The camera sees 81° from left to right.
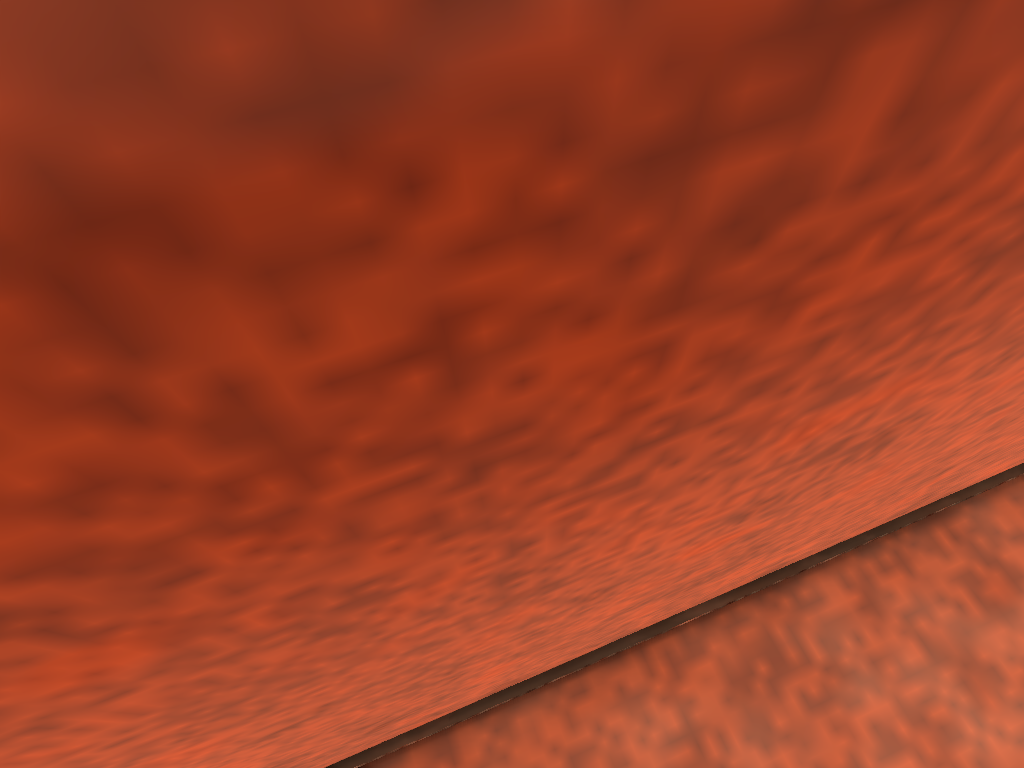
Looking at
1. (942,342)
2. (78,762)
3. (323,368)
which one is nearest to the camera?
(323,368)

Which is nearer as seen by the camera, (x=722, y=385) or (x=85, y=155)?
(x=85, y=155)

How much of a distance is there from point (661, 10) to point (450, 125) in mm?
25

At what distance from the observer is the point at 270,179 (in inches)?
2.48

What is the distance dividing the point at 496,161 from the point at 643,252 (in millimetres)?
35

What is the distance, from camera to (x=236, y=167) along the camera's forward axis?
0.061 metres

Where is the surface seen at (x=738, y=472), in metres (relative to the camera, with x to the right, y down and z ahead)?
(0.089, 0.035, 0.238)

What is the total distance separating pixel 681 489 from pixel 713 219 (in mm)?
149

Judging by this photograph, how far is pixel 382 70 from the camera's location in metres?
0.058

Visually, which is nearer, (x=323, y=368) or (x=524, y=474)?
(x=323, y=368)

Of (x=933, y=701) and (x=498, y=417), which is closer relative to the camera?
(x=498, y=417)

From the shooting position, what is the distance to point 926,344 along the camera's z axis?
19.3 cm

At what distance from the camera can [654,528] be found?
0.263 meters

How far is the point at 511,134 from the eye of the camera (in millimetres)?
70

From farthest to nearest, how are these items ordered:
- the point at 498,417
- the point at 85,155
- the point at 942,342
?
the point at 942,342, the point at 498,417, the point at 85,155

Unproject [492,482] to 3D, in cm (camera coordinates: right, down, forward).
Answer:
(-0.5, 2.5, 15.2)

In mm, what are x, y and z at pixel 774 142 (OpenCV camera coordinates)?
(38, -35, 88)

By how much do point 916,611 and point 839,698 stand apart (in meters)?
0.130

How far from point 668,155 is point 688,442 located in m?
0.118

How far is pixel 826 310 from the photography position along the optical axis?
0.143 meters

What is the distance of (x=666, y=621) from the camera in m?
0.619

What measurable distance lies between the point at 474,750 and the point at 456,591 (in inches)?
17.87

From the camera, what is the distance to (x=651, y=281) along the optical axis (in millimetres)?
105
